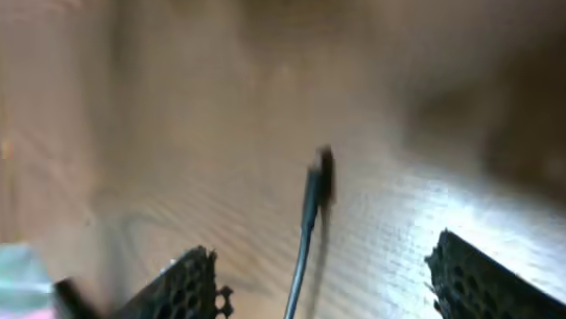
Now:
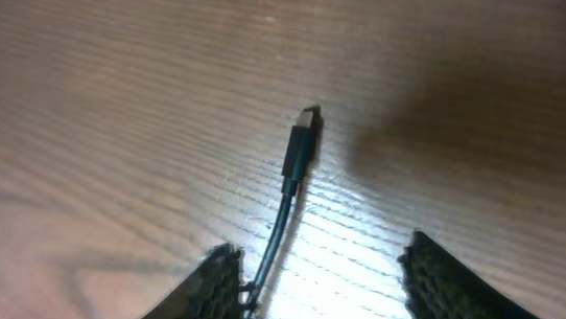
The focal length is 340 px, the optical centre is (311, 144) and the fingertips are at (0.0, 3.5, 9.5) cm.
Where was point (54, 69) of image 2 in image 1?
[162, 124]
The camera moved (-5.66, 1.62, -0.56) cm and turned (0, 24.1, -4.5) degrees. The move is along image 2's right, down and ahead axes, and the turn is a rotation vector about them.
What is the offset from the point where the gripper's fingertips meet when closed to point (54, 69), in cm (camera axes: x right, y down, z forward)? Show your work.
Same point in image 1: (162, 124)
Lens distortion: small
With the camera's turn undone = (162, 124) rotated by (0, -24.1, 4.5) degrees = (-60, 94)
Parallax in x = -60 - 54 = -114 px
Pixels from centre = -60 - 311 = -371 px
Depth = (focal length · move right - pixels from centre · move ahead) / parallax = (340 · (-5.66) - (-371) · (-0.56)) / (-114) = (-1924.4 - 207.76) / (-114) = -2132.16 / (-114) = 18.7 cm
Right of the camera ≈ -14.3 cm
Down from the camera ≈ -4.2 cm
Offset = (right, down, depth) - fingertips = (-14.3, -4.2, 18.7) - (0.0, 3.5, 9.5) = (-14.3, -7.7, 9.2) cm
Between the fingers? no
